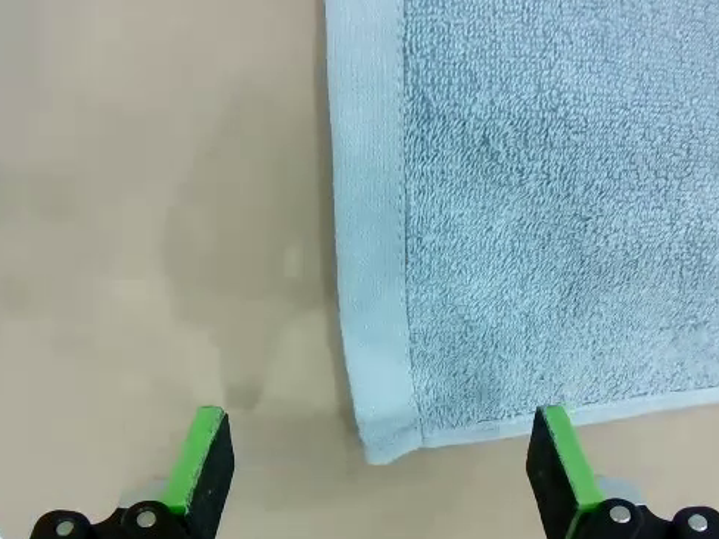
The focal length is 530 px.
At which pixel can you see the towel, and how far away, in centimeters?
(593,159), 13.1 centimeters

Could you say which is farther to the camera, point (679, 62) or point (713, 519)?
point (679, 62)

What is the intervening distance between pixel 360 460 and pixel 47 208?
0.122 m

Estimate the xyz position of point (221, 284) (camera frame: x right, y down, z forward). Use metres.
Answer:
(-0.037, 0.004, 0.141)

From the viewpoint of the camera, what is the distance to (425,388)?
155 mm

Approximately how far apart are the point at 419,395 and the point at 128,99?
0.116m

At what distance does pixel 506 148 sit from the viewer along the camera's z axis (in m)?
0.131

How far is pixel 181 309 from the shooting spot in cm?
14.3

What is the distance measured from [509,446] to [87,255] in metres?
0.143

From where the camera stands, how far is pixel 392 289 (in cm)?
14.3

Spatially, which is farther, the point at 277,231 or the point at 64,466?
the point at 64,466

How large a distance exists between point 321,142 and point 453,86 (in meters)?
0.035

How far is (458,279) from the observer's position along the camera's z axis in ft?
0.469

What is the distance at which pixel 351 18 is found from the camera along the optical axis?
0.119m

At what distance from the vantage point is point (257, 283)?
14.1cm

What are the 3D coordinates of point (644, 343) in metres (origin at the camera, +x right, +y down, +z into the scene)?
(0.092, 0.023, 0.154)

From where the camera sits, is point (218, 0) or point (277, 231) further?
point (277, 231)

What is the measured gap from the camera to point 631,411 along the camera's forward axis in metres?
0.163
